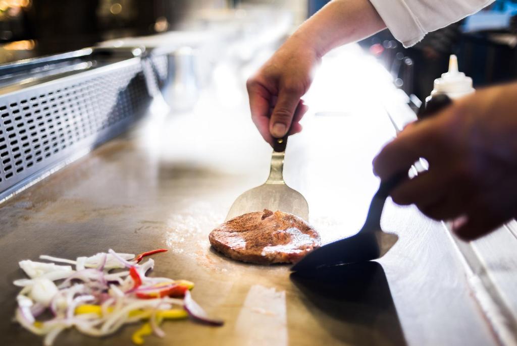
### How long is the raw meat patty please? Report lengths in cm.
12.1

